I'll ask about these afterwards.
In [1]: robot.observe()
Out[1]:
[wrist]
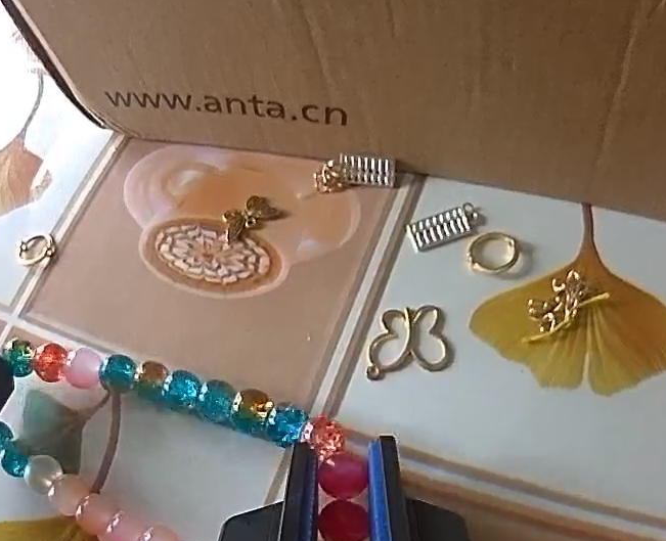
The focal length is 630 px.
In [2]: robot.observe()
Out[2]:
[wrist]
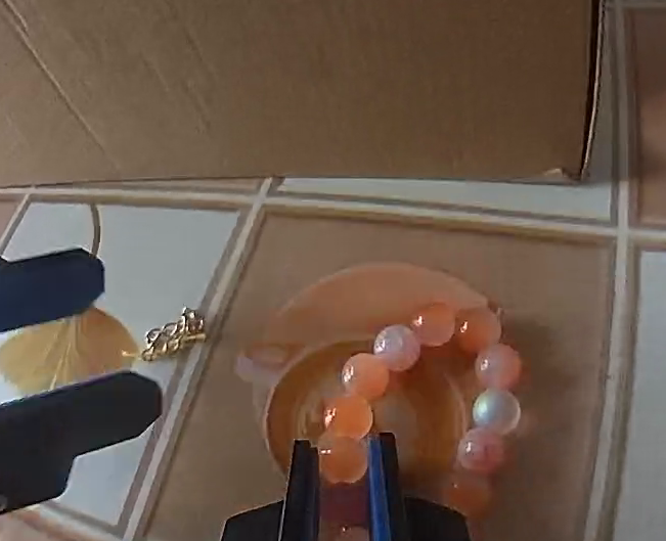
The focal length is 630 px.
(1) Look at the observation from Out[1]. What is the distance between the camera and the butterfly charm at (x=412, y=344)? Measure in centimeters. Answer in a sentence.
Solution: The depth of the butterfly charm at (x=412, y=344) is 14.5 centimetres.
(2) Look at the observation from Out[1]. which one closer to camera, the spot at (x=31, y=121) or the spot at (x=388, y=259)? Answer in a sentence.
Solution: From the camera's viewpoint, the closer of the spot at (x=31, y=121) and the spot at (x=388, y=259) is the spot at (x=388, y=259).
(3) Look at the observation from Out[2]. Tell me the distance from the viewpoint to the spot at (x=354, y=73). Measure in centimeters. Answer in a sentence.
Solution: The spot at (x=354, y=73) lies at roughly 13.8 centimetres from the camera.
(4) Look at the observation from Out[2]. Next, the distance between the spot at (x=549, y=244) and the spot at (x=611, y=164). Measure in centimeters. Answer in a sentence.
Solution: A straight line from the spot at (x=549, y=244) to the spot at (x=611, y=164) would be 3.1 centimetres long.
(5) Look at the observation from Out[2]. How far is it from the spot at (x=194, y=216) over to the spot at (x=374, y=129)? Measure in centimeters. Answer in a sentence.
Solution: Between the spot at (x=194, y=216) and the spot at (x=374, y=129), the distance is 5.9 centimetres.
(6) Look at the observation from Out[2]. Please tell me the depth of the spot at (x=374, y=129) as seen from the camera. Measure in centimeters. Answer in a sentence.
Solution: Relative to the camera, the spot at (x=374, y=129) sits at a depth of 15.2 centimetres.
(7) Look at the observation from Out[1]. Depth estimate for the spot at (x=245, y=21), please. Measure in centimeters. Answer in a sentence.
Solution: Looking through the camera, the spot at (x=245, y=21) is about 13.3 centimetres away.
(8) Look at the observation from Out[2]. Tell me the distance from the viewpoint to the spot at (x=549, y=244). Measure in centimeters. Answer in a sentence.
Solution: The depth at the spot at (x=549, y=244) is 14.3 centimetres.
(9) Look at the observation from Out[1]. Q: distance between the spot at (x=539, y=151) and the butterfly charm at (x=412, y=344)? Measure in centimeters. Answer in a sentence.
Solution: Measured point to point, the spot at (x=539, y=151) and the butterfly charm at (x=412, y=344) are 5.4 centimetres apart.
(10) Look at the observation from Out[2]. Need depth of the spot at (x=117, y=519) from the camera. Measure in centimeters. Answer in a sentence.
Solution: The picture puts the spot at (x=117, y=519) at a depth of 13.3 centimetres.
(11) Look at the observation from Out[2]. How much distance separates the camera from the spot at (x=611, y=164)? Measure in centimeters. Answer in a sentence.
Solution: The spot at (x=611, y=164) is at a depth of 15.1 centimetres.
